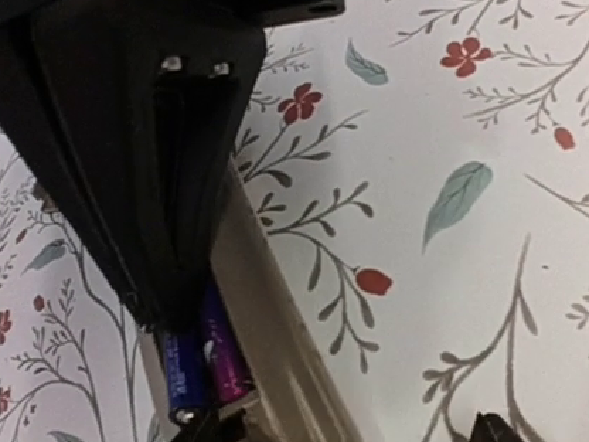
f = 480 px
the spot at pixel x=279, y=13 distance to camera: 4.4 inches
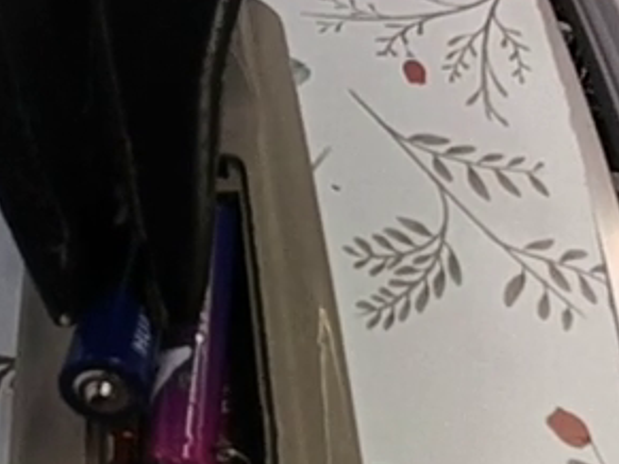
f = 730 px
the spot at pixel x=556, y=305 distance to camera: 5.2 inches
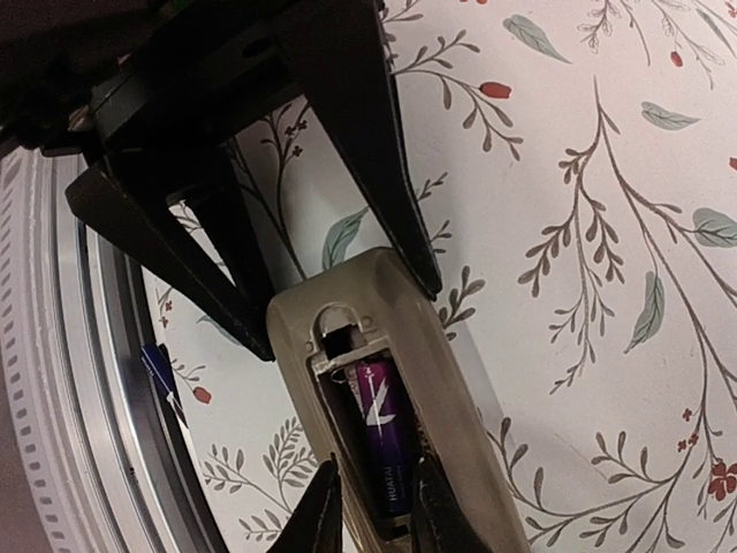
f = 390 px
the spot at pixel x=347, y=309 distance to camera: 4.0 inches
